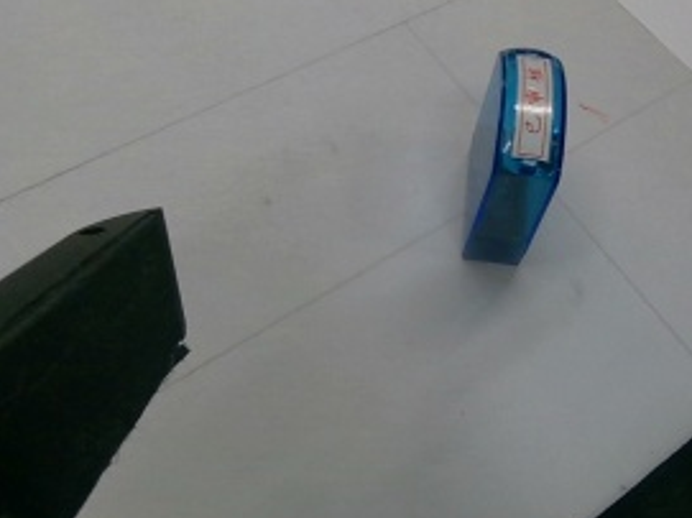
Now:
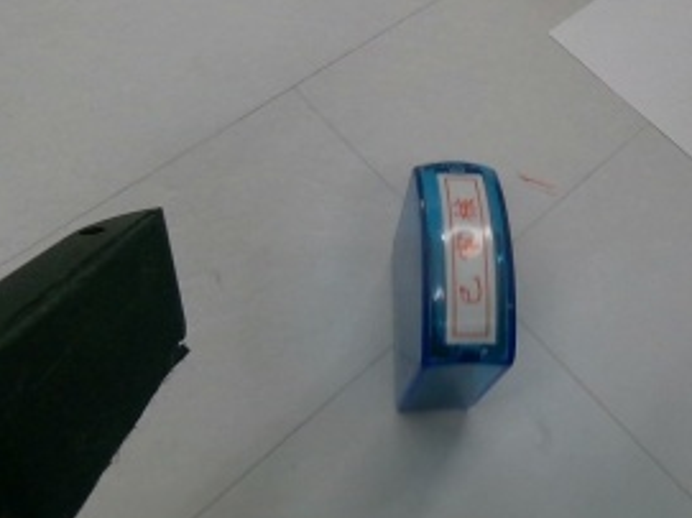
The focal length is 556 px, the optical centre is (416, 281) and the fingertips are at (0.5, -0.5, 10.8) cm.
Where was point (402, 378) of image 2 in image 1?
[468, 227]
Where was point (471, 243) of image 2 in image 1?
[537, 95]
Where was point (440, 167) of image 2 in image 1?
[519, 50]
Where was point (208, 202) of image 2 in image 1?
[331, 96]
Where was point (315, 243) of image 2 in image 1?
[410, 134]
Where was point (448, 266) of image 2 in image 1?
[519, 108]
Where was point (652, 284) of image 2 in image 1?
[683, 198]
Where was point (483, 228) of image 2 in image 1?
[547, 88]
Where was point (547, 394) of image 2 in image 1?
[584, 265]
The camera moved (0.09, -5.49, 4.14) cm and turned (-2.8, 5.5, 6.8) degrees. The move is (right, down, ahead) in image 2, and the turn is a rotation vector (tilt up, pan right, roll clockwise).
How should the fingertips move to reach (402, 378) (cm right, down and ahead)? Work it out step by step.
In image 1: (468, 227)
Lens distortion: small
Corrected for the turn = (468, 227) rotated by (2.8, -5.5, -6.8) degrees = (406, 197)
Disparity in y = 197 − 378 = -181 px
Pixels from centre = 197 − 281 = -84 px
Depth = (focal length × move down − pixels from centre × move ahead) ÷ disparity = (556 × (-5.49) − (-84) × 4.14) ÷ (-181) = (-3052.44 − (-347.76)) ÷ (-181) = -2704.68 ÷ (-181) = 14.9 cm
Right of the camera = (x − centre x) × depth ÷ focal length = (402 − 416) × 14.9 ÷ 556 = -0.4 cm
Down from the camera = (y − centre y) × depth ÷ focal length = (378 − 281) × 14.9 ÷ 556 = 2.6 cm
From the fingertips = (right, down, depth) − fingertips = (-0.4, 2.6, 14.9) − (0.5, -0.5, 10.8) = (-0.9, 3.1, 4.1) cm
Between the fingers? no
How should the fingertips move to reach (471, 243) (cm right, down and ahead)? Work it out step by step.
In image 1: (537, 95)
Lens distortion: small
Corrected for the turn = (537, 95) rotated by (2.8, -5.5, -6.8) degrees = (459, 57)
Disparity in y = 57 − 243 = -186 px
Pixels from centre = 57 − 281 = -224 px
Depth = (focal length × move down − pixels from centre × move ahead) ÷ disparity = (556 × (-5.49) − (-224) × 4.14) ÷ (-186) = (-3052.44 − (-927.36)) ÷ (-186) = -2125.08 ÷ (-186) = 11.4 cm
Right of the camera = (x − centre x) × depth ÷ focal length = (471 − 416) × 11.4 ÷ 556 = 1.1 cm
Down from the camera = (y − centre y) × depth ÷ focal length = (243 − 281) × 11.4 ÷ 556 = -0.8 cm
From the fingertips = (right, down, depth) − fingertips = (1.1, -0.8, 11.4) − (0.5, -0.5, 10.8) = (0.6, -0.3, 0.6) cm
Between the fingers? maybe
